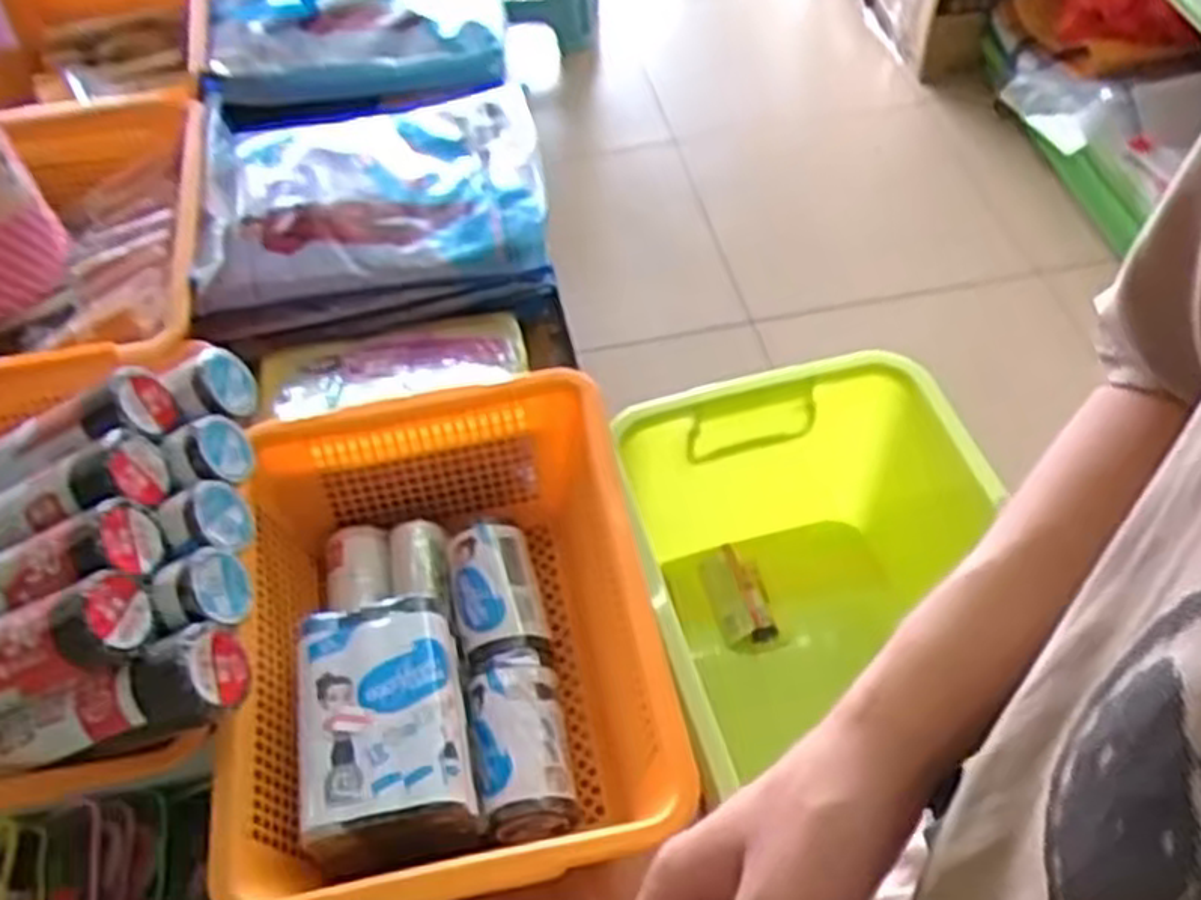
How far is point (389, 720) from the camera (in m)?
0.64
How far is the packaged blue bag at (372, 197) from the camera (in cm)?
99.5
